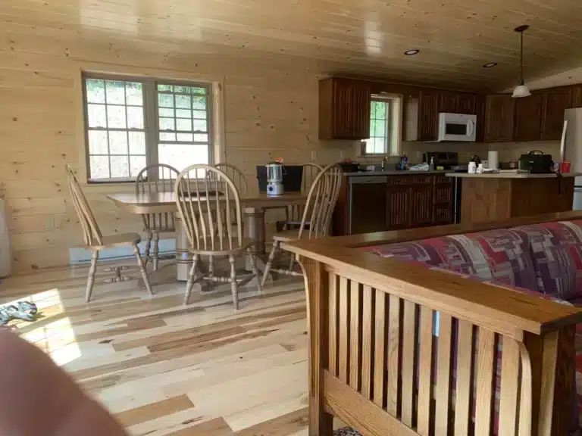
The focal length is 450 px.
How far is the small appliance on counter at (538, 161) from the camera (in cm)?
406.6
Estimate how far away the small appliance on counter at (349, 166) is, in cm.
539.8
